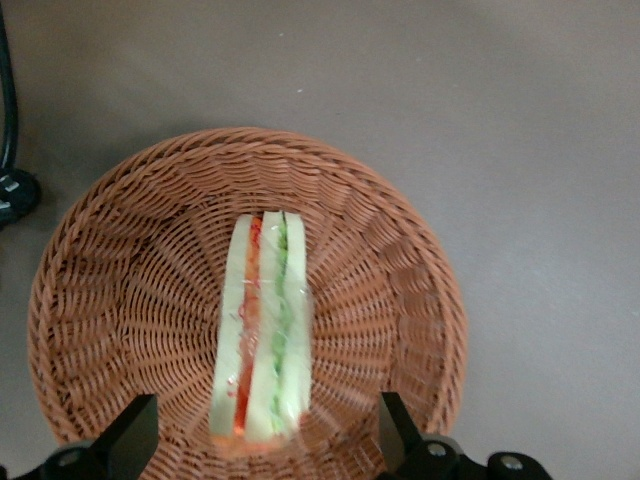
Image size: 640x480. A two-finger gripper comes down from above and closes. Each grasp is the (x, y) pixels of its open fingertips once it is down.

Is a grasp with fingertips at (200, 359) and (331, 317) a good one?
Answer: Yes

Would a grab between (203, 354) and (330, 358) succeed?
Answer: Yes

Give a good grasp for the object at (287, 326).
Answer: [[207, 317], [329, 324]]

